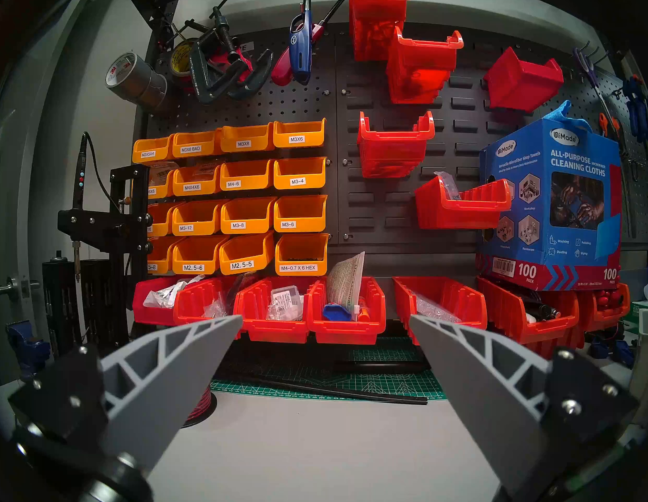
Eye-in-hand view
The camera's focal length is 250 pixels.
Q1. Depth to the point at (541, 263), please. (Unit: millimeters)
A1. 303 millimeters

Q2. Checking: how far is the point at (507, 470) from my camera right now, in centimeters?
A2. 5.0 centimeters

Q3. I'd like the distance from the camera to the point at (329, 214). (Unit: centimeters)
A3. 51.5 centimeters

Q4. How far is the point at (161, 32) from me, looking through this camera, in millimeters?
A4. 536 millimeters

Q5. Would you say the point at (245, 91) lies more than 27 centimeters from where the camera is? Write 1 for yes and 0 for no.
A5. 1

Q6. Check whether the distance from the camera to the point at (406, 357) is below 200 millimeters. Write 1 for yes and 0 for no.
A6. 0

